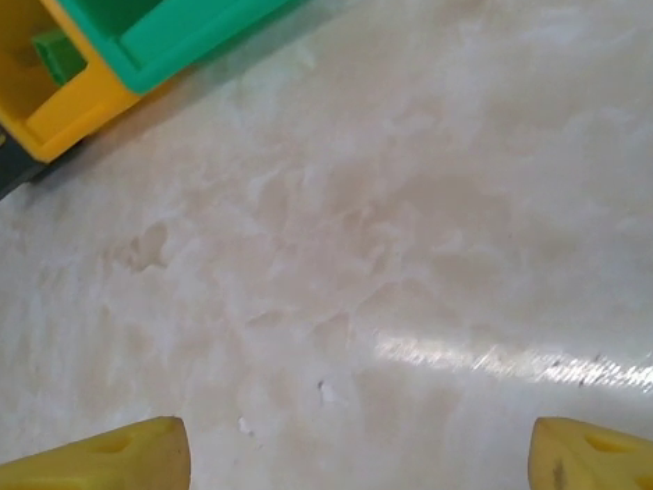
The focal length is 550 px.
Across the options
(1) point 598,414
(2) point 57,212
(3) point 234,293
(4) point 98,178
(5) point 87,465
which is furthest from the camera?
(2) point 57,212

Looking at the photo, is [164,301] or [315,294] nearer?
[315,294]

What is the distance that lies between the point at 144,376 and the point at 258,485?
105 mm

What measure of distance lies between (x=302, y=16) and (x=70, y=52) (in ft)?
0.524

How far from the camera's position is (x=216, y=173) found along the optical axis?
0.286 m

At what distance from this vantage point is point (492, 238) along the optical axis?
17.2cm

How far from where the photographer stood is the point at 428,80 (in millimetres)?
201

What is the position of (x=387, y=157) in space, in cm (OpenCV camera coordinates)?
(2.3, -3.3, 20.8)

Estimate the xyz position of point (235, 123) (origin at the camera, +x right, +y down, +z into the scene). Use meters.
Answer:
(-0.046, -0.062, 0.281)

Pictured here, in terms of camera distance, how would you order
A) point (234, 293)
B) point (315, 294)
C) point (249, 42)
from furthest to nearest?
point (249, 42) → point (234, 293) → point (315, 294)

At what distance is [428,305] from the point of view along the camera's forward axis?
185 mm

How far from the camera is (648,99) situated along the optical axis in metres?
0.146

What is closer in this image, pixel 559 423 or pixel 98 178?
pixel 559 423

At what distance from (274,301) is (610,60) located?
15.5 centimetres

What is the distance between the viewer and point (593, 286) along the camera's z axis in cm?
14.8

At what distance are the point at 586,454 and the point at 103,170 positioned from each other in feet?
1.207

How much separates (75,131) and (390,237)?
234mm

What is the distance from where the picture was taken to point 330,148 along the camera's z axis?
0.756 feet

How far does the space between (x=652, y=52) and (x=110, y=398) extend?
0.310 m

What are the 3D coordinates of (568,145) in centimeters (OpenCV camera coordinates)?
(7.3, -3.0, 16.0)

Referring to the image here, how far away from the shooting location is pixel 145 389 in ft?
0.973

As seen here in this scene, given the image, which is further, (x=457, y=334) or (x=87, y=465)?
(x=457, y=334)

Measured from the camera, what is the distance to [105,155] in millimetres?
382
